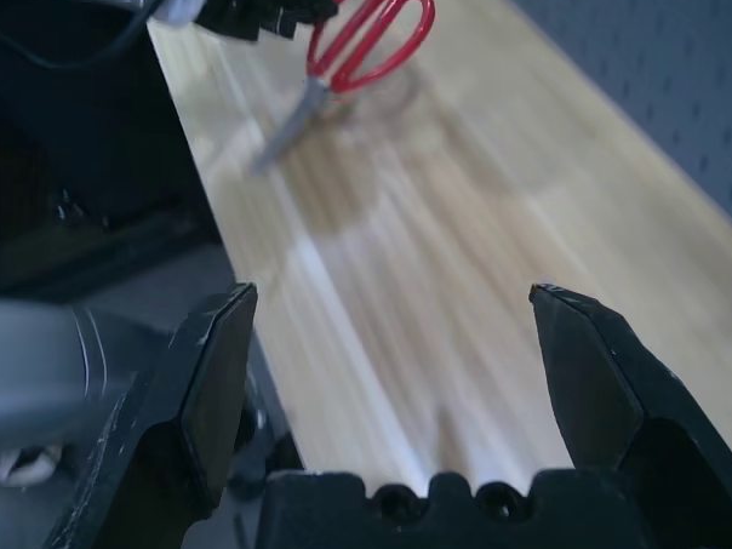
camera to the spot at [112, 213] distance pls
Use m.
0.986 m
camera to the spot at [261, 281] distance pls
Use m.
0.296 m
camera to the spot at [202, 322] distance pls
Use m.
0.101 m
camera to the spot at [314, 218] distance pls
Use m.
0.315 m
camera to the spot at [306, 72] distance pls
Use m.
0.355 m
